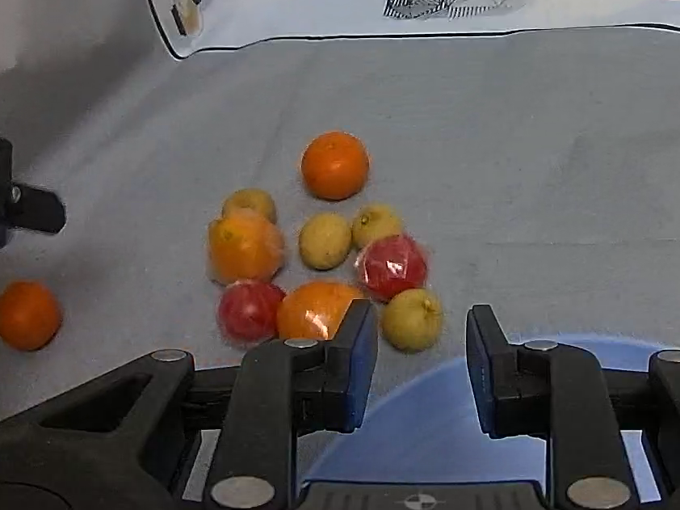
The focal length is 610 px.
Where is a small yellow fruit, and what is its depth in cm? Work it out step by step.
Location: (327, 233)
Opposite edges: (298, 241), (351, 241)
Apparent span = 351 - 298 = 53 px
Real span ≈ 2.7 cm
Depth = focal length · real span / apparent span = 610 · 2.7 / 53 = 31.1 cm
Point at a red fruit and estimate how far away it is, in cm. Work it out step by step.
Location: (389, 267)
Opposite edges: (358, 280), (423, 253)
Apparent span = √((423 - 358)² + (280 - 253)²) = 70 px
Real span ≈ 3.2 cm
Depth = focal length · real span / apparent span = 610 · 3.2 / 70 = 27.9 cm
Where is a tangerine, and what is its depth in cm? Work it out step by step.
Location: (336, 161)
Opposite edges: (300, 166), (369, 166)
Apparent span = 369 - 300 = 69 px
Real span ≈ 3.8 cm
Depth = focal length · real span / apparent span = 610 · 3.8 / 69 = 33.6 cm
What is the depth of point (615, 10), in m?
0.461
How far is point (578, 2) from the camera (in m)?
0.473
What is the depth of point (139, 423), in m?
0.068
